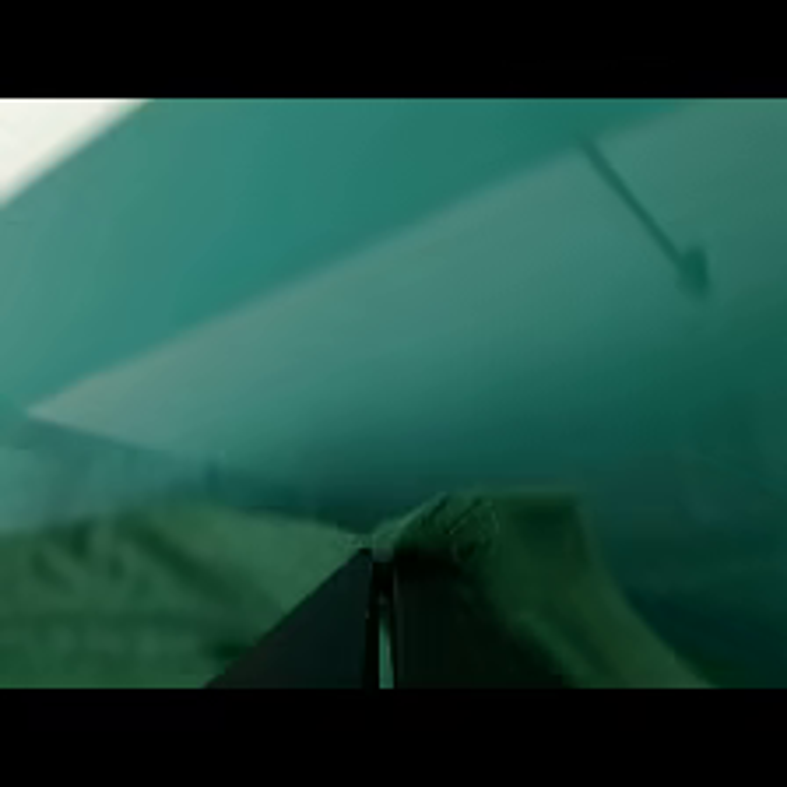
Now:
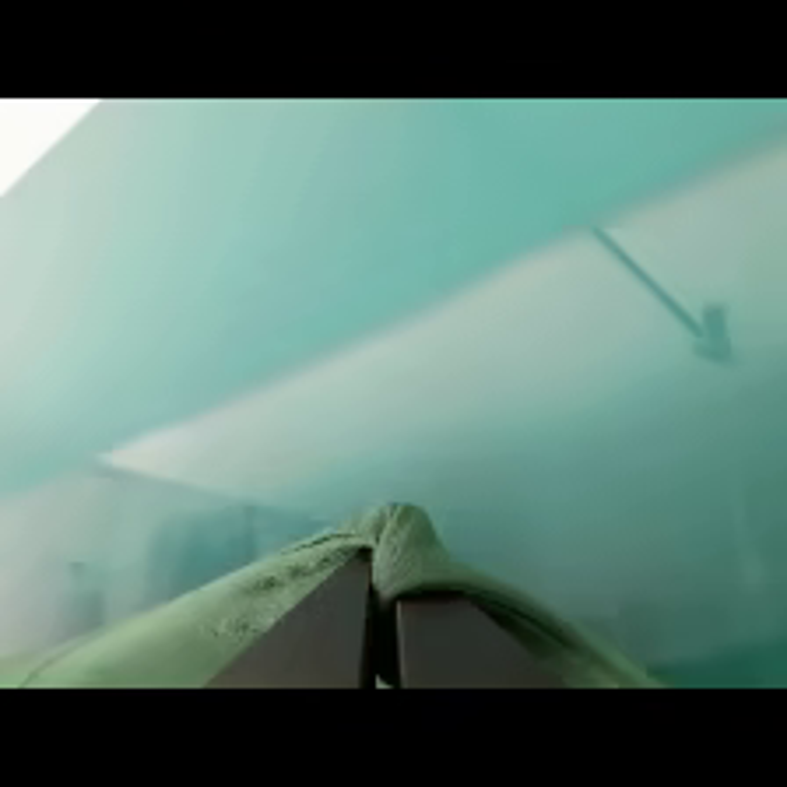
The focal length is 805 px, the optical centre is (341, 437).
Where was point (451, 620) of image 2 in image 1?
on the gripper
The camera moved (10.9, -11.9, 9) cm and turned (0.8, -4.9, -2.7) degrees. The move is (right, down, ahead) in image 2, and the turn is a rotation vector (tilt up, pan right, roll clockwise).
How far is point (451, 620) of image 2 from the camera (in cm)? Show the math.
Same point in image 1: it moves with the camera, so can't triangulate
Depth by eye ~ 15.0 cm
